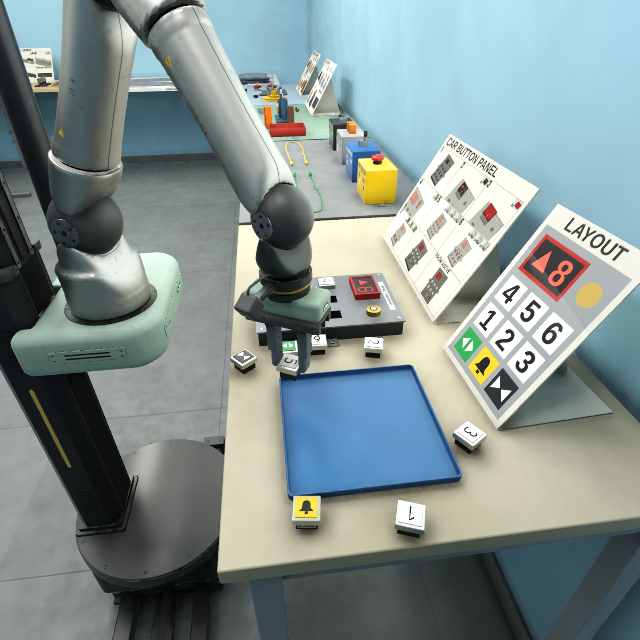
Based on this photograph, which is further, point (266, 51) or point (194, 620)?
point (266, 51)

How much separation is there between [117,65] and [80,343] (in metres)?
0.444

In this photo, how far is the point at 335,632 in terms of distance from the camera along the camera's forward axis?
1.156 metres

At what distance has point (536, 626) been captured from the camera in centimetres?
106.1

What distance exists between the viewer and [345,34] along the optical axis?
2.725m

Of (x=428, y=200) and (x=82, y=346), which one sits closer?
(x=82, y=346)

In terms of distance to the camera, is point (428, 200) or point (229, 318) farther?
point (229, 318)

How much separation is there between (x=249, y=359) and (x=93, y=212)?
344mm

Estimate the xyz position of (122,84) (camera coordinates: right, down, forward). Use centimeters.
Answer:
(-26.7, -31.8, 60.9)

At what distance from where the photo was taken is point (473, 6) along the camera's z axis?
1128 millimetres

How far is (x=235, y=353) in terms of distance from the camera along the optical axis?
825mm

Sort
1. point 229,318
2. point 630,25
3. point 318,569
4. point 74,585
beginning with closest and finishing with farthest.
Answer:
point 318,569, point 630,25, point 74,585, point 229,318

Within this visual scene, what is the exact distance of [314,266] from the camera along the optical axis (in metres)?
1.103

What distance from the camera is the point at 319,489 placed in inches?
23.00

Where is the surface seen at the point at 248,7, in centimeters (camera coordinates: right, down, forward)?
(-66.4, -290.4, 418.6)

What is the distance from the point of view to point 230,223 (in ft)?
11.161

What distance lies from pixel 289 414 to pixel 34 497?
1276mm

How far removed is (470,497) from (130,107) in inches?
199.04

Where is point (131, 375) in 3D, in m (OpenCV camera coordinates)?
(-0.831, 0.245, 1.985)

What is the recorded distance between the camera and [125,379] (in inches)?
77.30

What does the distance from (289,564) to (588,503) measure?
38.0 cm

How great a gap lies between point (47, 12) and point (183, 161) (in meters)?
1.640

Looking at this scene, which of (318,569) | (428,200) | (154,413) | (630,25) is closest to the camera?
(318,569)
